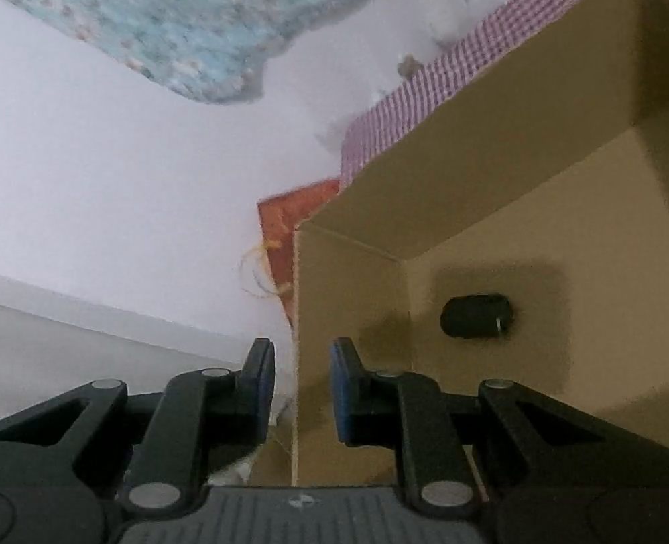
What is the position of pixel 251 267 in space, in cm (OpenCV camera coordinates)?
(-16.6, -0.7, 99.7)

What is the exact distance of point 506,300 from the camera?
318mm

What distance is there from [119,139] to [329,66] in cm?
47.6

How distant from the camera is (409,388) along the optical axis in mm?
93

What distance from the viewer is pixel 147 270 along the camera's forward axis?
88.1 centimetres

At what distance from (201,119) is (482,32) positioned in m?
0.770

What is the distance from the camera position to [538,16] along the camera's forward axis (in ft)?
1.141

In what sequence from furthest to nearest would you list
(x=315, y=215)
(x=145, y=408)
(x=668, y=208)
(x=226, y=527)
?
(x=315, y=215), (x=668, y=208), (x=145, y=408), (x=226, y=527)

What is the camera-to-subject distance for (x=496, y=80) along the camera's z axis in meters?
0.243

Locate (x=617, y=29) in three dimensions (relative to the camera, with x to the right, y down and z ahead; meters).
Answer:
(0.143, -0.116, 0.200)

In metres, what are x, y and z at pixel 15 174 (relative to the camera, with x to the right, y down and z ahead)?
(-0.572, -0.167, 0.760)

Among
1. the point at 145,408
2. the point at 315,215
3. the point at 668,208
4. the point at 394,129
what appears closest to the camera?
the point at 145,408

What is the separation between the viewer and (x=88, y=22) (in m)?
0.875

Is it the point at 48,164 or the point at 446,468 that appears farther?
the point at 48,164

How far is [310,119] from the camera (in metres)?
1.197

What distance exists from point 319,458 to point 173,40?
0.937m

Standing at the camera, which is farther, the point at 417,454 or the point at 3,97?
the point at 3,97

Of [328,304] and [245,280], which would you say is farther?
[245,280]

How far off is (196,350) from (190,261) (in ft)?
0.910

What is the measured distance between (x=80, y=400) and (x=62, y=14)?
1079mm

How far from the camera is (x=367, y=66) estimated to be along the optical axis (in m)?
1.026

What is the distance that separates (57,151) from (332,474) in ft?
2.648

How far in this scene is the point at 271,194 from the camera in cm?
107.9
